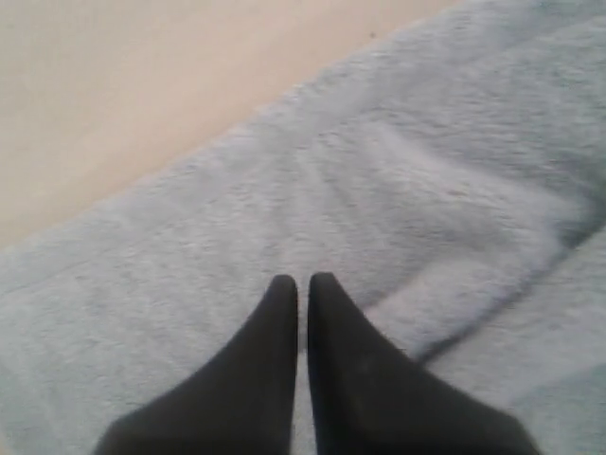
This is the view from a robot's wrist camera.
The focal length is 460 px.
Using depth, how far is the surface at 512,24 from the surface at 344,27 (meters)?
0.059m
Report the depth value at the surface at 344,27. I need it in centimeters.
17.5cm
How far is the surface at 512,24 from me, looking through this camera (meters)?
0.163m
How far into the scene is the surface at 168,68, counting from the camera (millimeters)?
190mm
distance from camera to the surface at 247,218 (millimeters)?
188mm
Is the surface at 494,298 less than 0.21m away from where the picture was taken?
Yep
